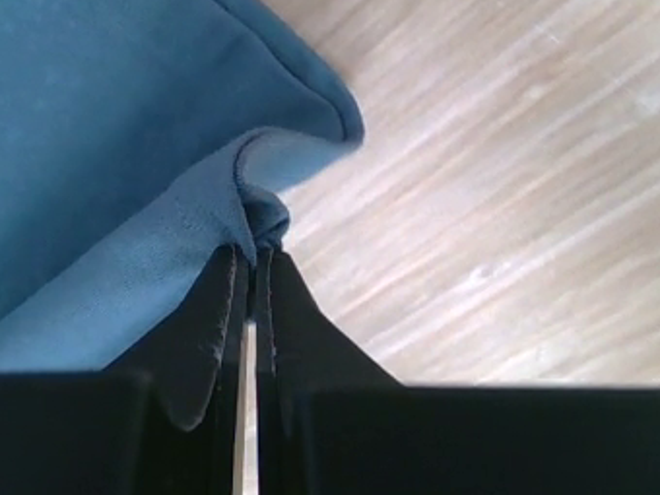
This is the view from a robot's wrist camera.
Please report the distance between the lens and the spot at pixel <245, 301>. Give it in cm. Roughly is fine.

The depth is 11 cm.

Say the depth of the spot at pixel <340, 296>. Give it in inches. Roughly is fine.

The spot at pixel <340, 296> sits about 9 in away.

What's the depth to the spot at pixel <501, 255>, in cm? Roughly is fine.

The spot at pixel <501, 255> sits about 22 cm away.

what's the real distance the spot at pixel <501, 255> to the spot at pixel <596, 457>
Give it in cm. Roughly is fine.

Somewhere around 19 cm.

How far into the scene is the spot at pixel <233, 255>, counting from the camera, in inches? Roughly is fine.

Depth: 5 in.

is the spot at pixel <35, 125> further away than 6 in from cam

yes

